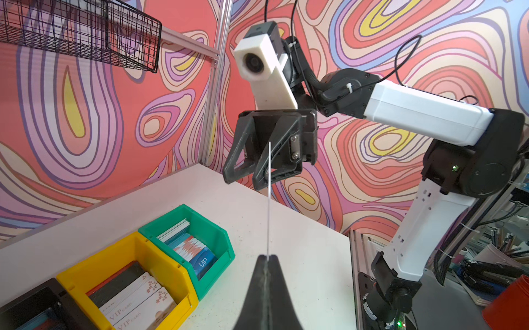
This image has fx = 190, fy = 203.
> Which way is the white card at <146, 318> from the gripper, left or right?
left
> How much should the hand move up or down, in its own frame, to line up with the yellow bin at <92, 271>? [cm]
21.5cm down
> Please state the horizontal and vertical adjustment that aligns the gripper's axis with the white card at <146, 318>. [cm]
20.4cm left and 27.6cm down
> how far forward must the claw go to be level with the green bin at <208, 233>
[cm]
27.7cm
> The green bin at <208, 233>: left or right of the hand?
left
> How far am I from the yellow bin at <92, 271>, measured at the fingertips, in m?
0.397m
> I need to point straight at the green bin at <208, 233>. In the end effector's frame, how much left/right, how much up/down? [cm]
14.3cm left and 26.9cm down
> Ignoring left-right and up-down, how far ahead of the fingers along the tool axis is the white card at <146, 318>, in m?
0.107m
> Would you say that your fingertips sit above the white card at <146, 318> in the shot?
yes
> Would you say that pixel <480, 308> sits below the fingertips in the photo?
yes
